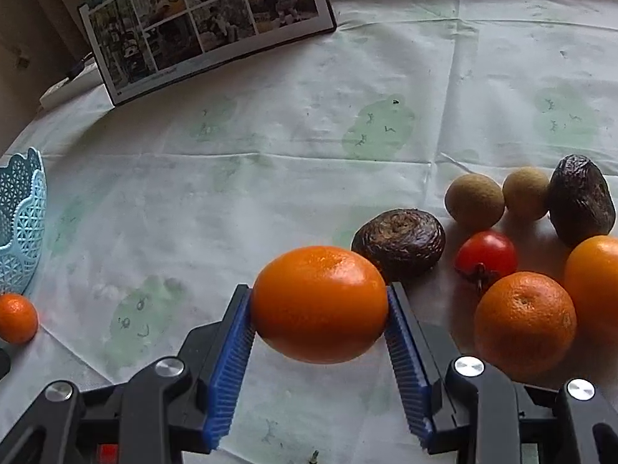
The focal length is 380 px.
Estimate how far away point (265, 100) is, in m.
0.312
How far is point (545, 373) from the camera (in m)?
0.120
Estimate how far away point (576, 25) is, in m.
0.267
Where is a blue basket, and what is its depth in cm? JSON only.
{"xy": [12, 241], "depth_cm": 21.0}
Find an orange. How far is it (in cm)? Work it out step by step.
Pixel: (320, 301)
Edge pixels: (251, 304), (387, 304)
Size in the image = 387 - 251 = 136 px
Real size: about 3.9 cm
Depth = focal length * real size / size in the image = 380 * 3.9 / 136 = 10.9 cm
